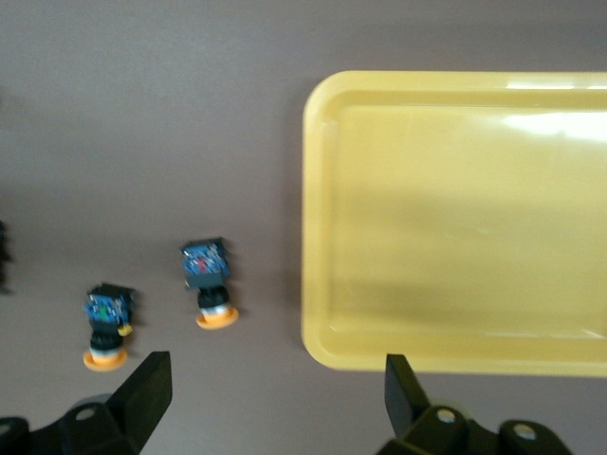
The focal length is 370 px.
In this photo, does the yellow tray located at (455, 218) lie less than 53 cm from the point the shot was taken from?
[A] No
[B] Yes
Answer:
B
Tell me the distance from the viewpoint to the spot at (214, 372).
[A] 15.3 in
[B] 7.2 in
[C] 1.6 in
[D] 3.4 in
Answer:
A
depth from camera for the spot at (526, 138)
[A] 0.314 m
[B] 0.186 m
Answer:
A
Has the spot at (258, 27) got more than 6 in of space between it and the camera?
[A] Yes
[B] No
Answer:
A
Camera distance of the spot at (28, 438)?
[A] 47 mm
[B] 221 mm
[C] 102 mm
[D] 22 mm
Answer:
C
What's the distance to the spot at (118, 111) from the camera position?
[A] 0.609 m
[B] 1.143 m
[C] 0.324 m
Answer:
C
